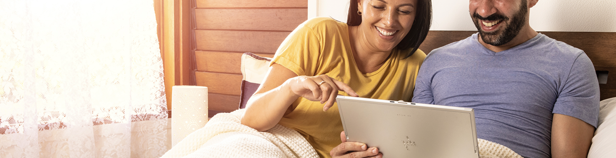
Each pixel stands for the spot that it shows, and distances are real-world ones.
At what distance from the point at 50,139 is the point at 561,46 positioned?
213 cm

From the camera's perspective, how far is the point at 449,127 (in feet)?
3.04

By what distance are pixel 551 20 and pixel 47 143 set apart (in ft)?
7.12

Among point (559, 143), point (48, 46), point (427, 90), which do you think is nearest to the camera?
point (559, 143)

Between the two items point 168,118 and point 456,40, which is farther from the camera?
point 168,118

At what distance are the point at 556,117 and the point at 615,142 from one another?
0.20 metres

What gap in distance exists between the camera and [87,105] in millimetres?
2256

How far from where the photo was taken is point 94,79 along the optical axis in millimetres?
2323

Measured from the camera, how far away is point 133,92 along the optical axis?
2.46 m

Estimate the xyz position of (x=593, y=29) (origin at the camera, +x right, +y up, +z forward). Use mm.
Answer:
(862, 149, 1466)

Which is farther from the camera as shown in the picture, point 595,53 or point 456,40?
point 456,40

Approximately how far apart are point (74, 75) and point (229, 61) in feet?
2.64

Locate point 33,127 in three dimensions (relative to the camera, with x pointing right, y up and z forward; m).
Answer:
(-1.21, -0.21, 2.07)

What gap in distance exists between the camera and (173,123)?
66.7 inches

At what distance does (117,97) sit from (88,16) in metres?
0.43

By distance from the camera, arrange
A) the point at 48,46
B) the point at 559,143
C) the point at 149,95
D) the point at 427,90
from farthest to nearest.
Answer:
the point at 149,95 → the point at 48,46 → the point at 427,90 → the point at 559,143

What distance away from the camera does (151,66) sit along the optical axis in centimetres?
252

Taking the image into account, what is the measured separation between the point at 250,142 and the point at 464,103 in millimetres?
681

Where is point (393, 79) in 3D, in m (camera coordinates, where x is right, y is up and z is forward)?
(0.26, 0.00, 1.48)

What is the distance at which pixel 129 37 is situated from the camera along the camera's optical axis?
2.41 meters

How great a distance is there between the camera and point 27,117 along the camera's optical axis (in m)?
2.04

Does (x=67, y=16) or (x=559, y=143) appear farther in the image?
(x=67, y=16)

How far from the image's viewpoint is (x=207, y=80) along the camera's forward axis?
2.79m
